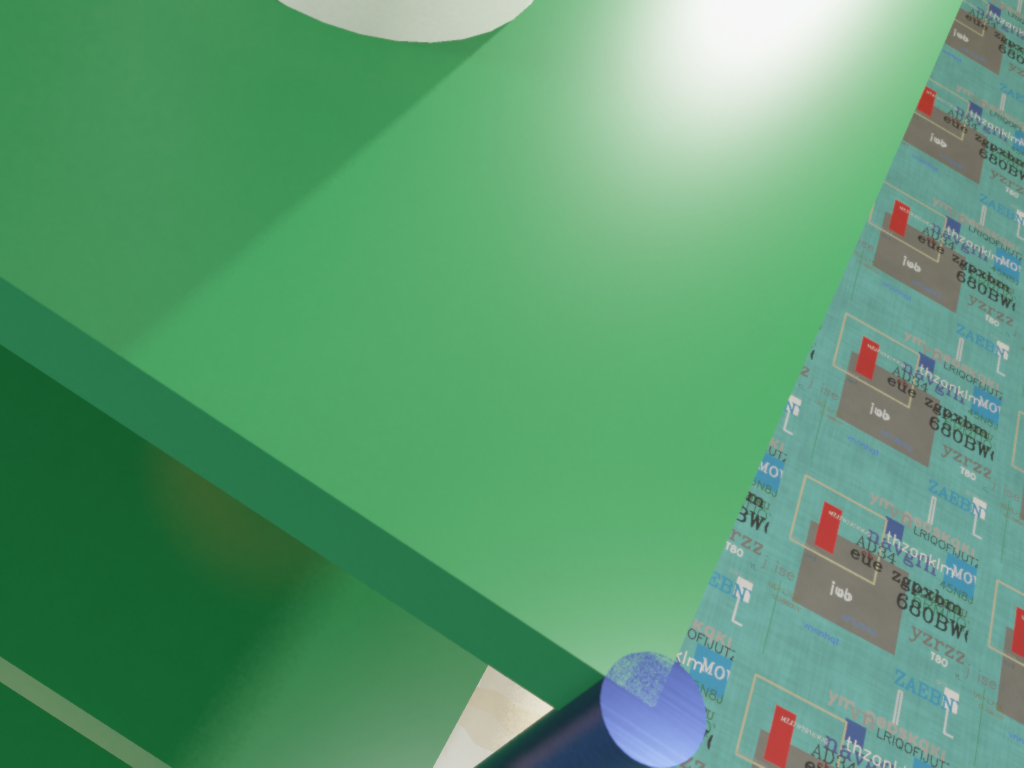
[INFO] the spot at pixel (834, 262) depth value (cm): 22.2
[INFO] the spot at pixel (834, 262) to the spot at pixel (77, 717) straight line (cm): 18.3
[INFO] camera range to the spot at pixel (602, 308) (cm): 19.8
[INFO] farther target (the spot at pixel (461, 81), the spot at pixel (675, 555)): spot at pixel (461, 81)
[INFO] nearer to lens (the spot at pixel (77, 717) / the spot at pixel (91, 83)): spot at pixel (91, 83)
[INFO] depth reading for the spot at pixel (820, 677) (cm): 158.4
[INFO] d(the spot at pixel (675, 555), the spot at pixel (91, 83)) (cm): 10.5
